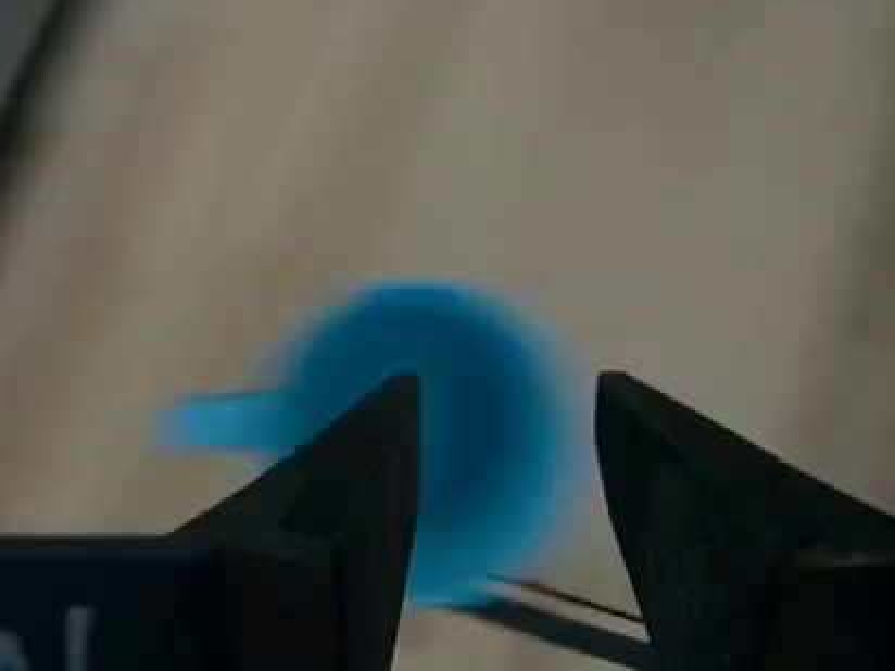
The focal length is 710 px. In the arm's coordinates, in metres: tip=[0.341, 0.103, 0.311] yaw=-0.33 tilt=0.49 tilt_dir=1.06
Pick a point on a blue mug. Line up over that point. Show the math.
Blue mug: at (435, 331)
Spot straight below the gripper: (462, 397)
Offset right in the picture ~ -0.008 m
Offset up in the picture ~ 0.018 m
Picture right, in the arm's axes = (cos(yaw), sin(yaw)) = (cos(-0.33), sin(-0.33)) = (0.946, -0.324)
Picture up, in the arm's axes = (-sin(yaw), cos(yaw)) = (0.324, 0.946)
Move = offset right * picture right + offset up * picture up = -0.008 * (0.946, -0.324) + 0.018 * (0.324, 0.946) = (-0.002, 0.020) m
New position = tip + move = (0.341, 0.103) + (-0.002, 0.020) = (0.339, 0.123) m
Length of the move = sqrt((-0.002)**2 + 0.020**2) = 0.02010 m
Lined up before the move (within 0.02 m)? 0.02010 >= 0.02, so no
